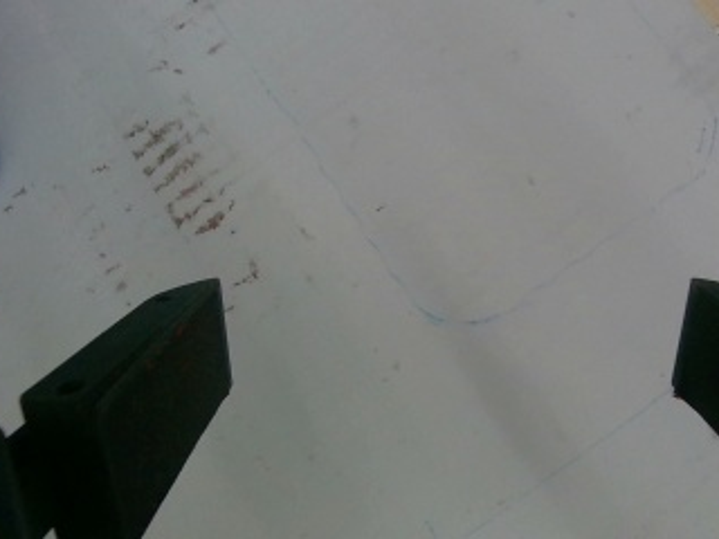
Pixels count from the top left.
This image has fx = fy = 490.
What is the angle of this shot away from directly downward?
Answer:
about 11°
